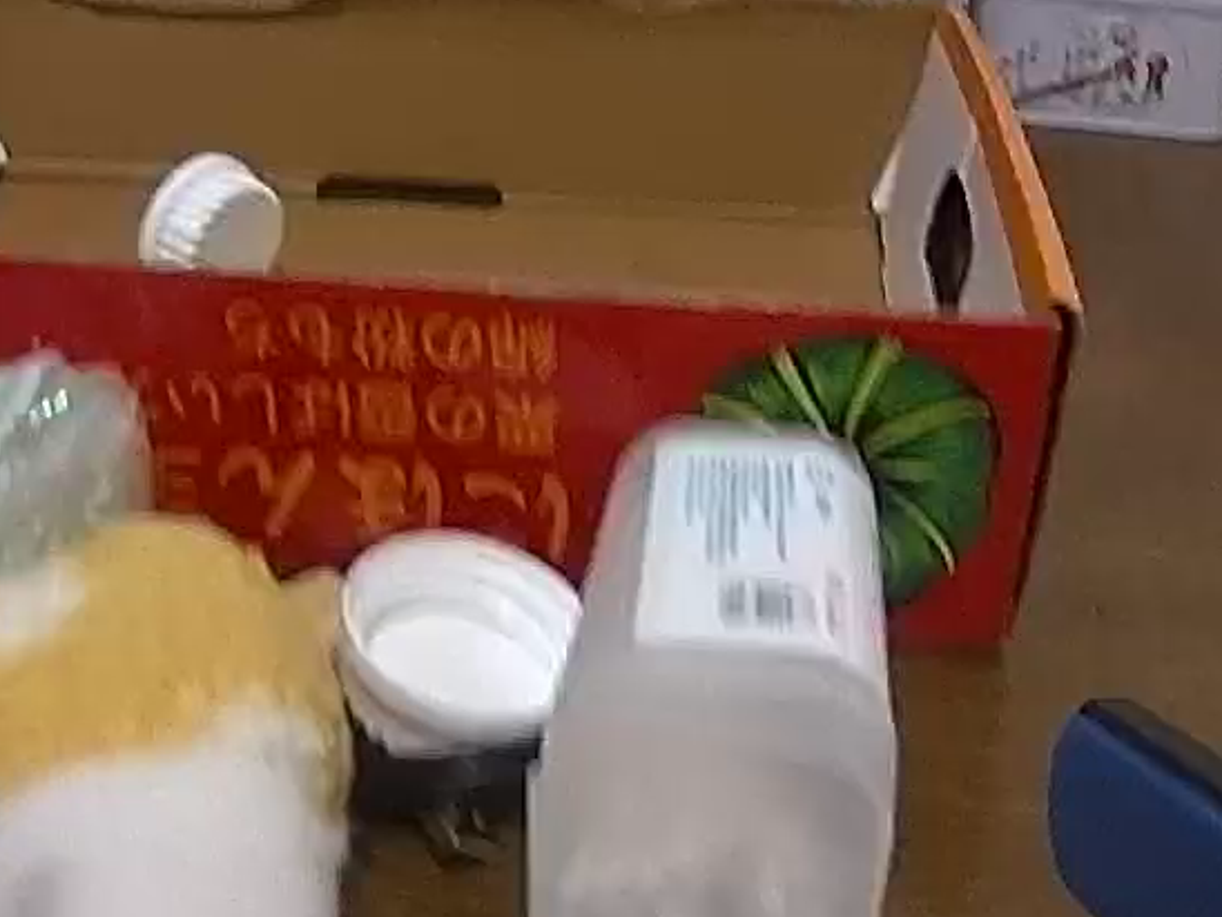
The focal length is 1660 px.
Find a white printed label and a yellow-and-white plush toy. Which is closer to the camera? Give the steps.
White printed label: pixel (759, 547), depth ≈ 21.6 cm
Yellow-and-white plush toy: pixel (125, 806), depth ≈ 19.0 cm
Compare the depths: 19.0 < 21.6
Answer: yellow-and-white plush toy
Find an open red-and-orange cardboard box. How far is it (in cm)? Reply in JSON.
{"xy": [293, 360], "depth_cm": 29.0}
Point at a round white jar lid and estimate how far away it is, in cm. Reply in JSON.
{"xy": [460, 639], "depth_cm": 25.5}
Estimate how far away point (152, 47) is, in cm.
51.0
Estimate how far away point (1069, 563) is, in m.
0.330
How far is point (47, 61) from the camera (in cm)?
51.8
